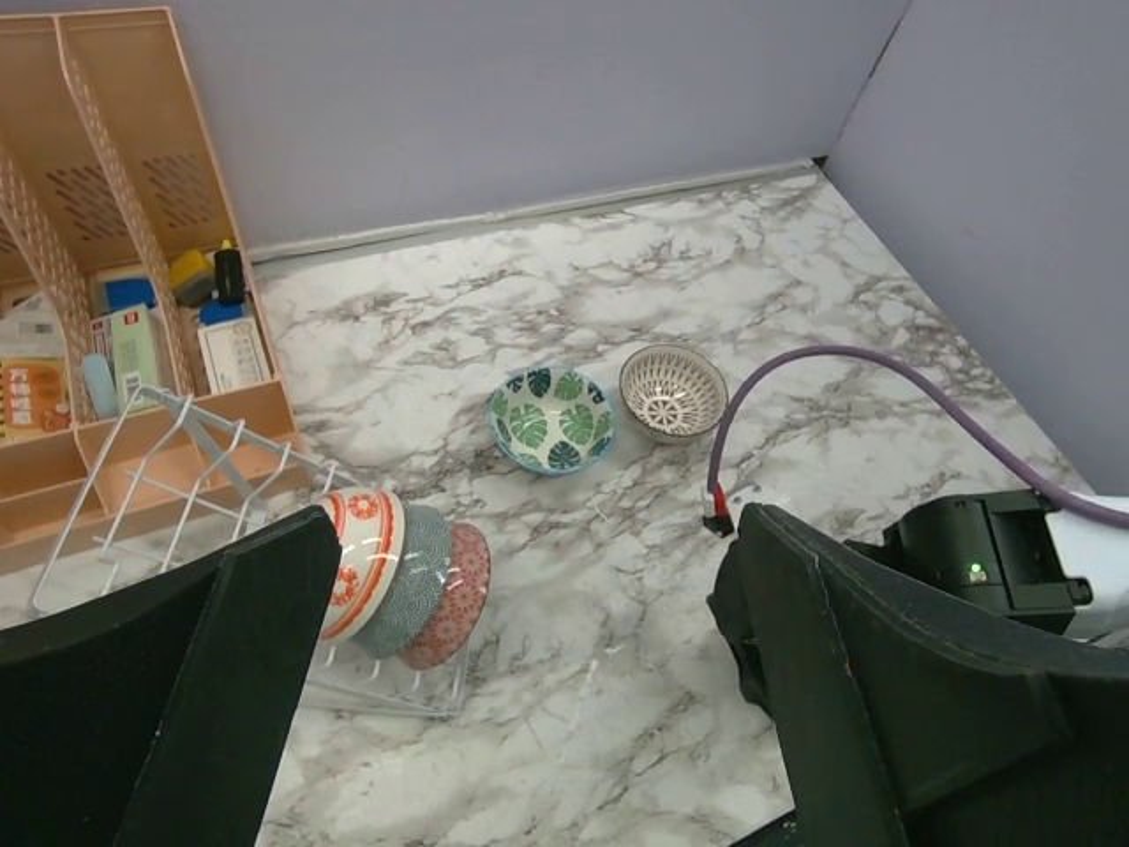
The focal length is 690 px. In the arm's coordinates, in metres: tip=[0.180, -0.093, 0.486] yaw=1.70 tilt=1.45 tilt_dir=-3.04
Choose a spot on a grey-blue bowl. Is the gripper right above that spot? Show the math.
Grey-blue bowl: pixel (413, 599)
Where the gripper would land: (464, 782)
Gap right in the picture ≈ -0.045 m
Gap up in the picture ≈ 0.096 m
Picture right, in the arm's axes = (cos(yaw), sin(yaw)) = (cos(1.70), sin(1.70)) = (-0.129, 0.992)
Picture up, in the arm's axes = (-sin(yaw), cos(yaw)) = (-0.992, -0.129)
Move = gap right · picture right + gap up · picture up = -0.045 · (-0.129, 0.992) + 0.096 · (-0.992, -0.129) = (-0.089, -0.057) m
New position = tip + move = (0.180, -0.093) + (-0.089, -0.057) = (0.091, -0.150) m
Length of the move = √((-0.089)² + (-0.057)²) = 0.106 m
Lined up (within 0.02 m)? 0.106 ≥ 0.02, so no
